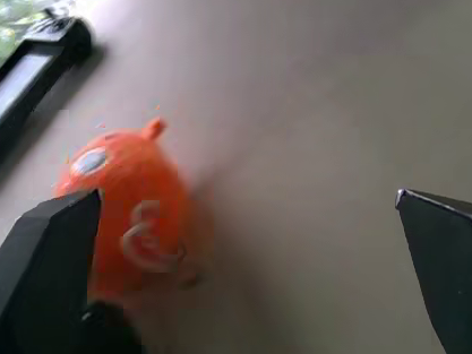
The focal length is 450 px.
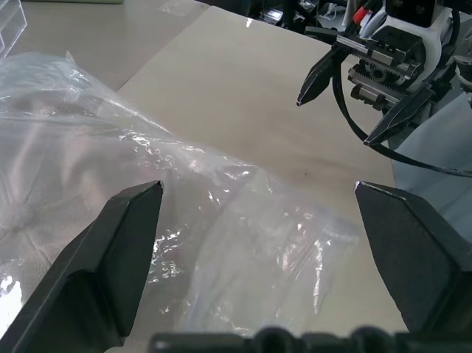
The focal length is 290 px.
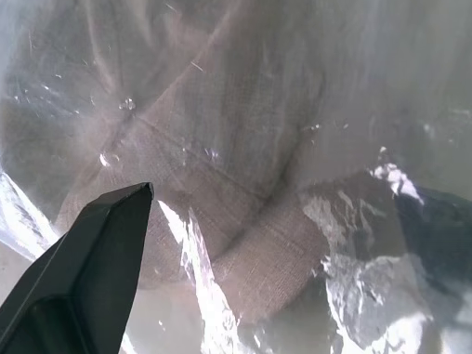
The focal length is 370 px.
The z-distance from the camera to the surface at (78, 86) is 130 mm.
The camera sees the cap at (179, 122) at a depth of 108 mm.
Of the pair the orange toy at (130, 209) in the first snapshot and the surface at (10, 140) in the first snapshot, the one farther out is the surface at (10, 140) in the first snapshot.
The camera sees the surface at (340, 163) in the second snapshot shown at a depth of 353 mm.
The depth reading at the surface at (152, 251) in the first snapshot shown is 165 mm.
